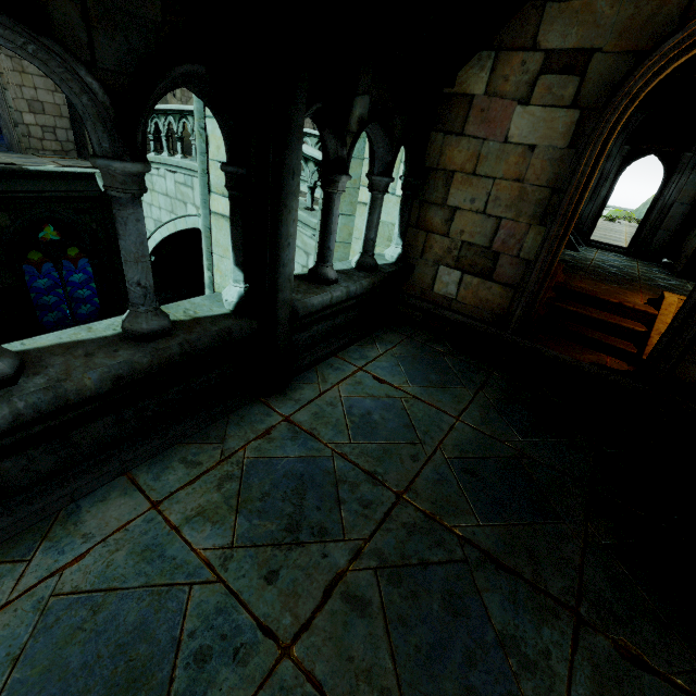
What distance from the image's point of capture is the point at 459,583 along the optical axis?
7.95 ft

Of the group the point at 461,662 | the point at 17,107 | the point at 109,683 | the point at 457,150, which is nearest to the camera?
the point at 109,683

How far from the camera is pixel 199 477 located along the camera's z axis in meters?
2.85

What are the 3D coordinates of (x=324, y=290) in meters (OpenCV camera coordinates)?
(-0.28, -0.69, 4.18)

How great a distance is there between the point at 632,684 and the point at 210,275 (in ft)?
14.6

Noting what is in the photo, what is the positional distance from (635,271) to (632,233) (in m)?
11.7

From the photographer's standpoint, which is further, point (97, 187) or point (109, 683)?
point (97, 187)

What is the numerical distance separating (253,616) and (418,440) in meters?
2.08

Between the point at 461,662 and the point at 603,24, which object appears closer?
the point at 461,662

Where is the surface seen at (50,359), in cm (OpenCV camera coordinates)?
(-202, 8, 237)

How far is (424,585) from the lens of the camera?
7.80 feet

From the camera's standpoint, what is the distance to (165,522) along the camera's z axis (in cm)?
249

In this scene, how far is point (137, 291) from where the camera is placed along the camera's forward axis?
2.59m

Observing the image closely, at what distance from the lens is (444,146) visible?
5.08 m

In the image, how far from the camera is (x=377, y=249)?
248 inches

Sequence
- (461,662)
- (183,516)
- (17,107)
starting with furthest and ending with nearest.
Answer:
(17,107) > (183,516) > (461,662)

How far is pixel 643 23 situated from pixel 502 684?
19.4ft

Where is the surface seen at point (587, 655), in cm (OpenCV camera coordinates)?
(149, 191, 216)

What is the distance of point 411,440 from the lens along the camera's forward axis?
3.57 meters

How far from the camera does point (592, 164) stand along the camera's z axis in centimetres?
421

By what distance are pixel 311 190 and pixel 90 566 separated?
6.95 m

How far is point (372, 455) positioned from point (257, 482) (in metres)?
1.08
